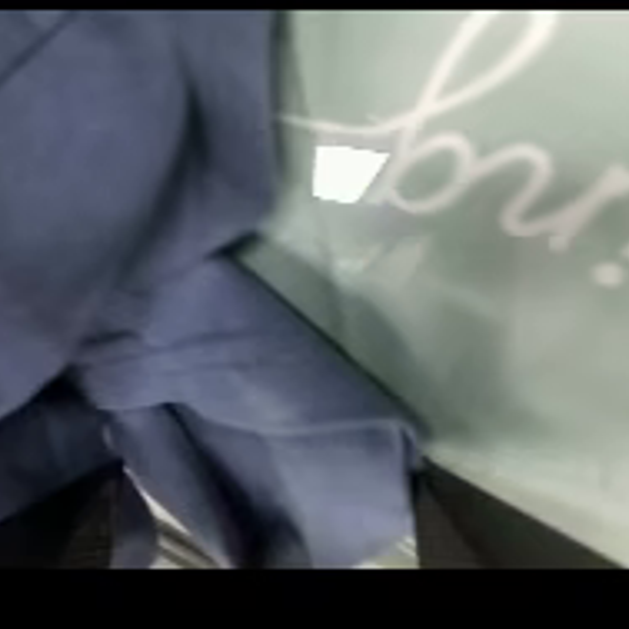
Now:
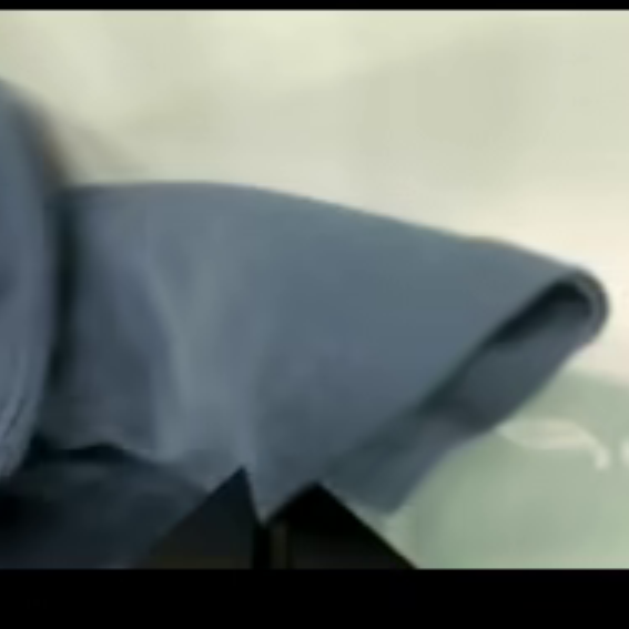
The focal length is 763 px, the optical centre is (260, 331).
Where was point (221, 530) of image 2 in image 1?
on the gripper
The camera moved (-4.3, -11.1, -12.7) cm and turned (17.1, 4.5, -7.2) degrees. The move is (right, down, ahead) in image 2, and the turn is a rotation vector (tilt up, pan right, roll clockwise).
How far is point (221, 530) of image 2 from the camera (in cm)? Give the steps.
Match in image 1: it moves with the camera, so can't triangulate
Estimated depth: about 14.6 cm
